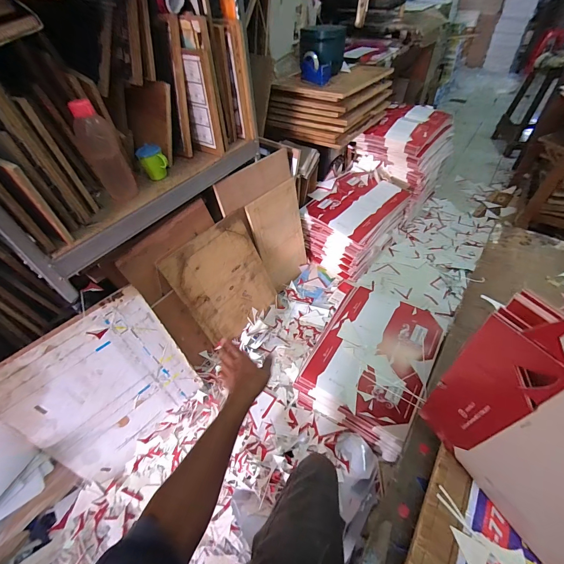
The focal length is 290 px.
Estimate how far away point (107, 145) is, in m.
0.80
